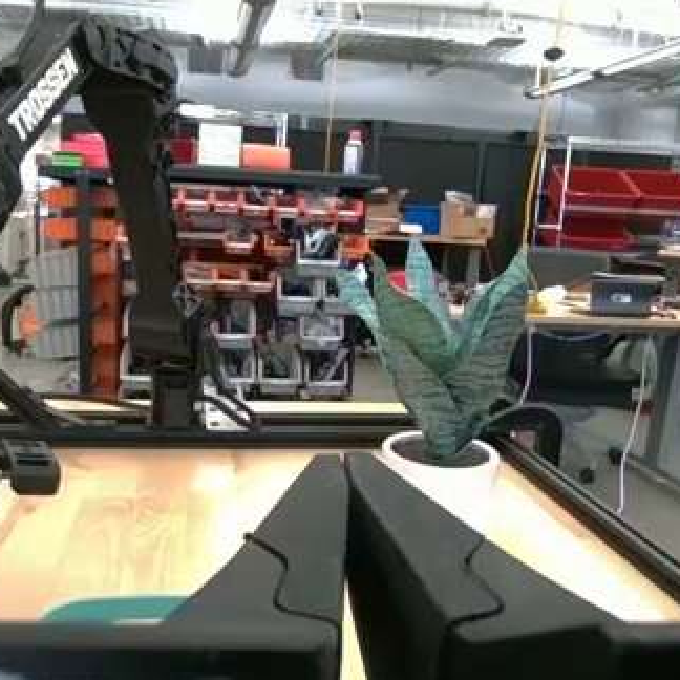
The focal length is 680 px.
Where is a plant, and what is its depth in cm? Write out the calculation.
Location: (445, 353)
Edge pixels: (387, 370), (525, 294)
Size in the image = √((525 - 387)² + (370 - 294)²) = 158 px
Real size ≈ 11.2 cm
Depth = focal length · real size / size in the image = 680 · 11.2 / 158 = 48.2 cm
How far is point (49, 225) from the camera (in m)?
2.780
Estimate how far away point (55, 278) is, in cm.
276.2
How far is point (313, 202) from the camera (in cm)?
234.9
